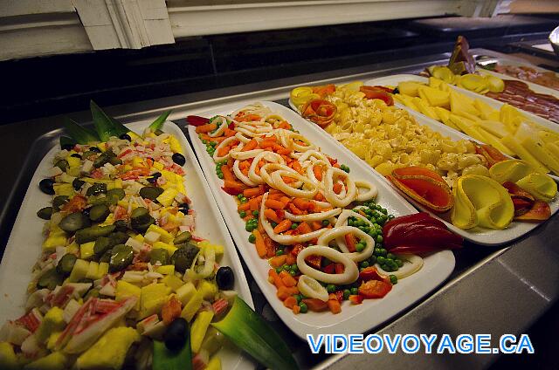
In the real world, how long is the black olive seen at column 176, row 334? Answer in centimetres. Just the number.
2.7

How wide does the hand have to open to take the roasted red pepper seen at column 418, row 235? Answer in centimetres. Just the number.
4.4

What width must the gripper clear to close on the black olive seen at column 176, row 334? Answer in centimetres. Just the number.
1.7

Give the true size of the roasted red pepper seen at column 418, row 235 along its longest axis. Answer in centimetres. Just the number.
8.6

I'm trying to tell which is farther from the camera, the calamari ring seen at column 285, row 236 or the black olive seen at column 176, row 334.
calamari ring

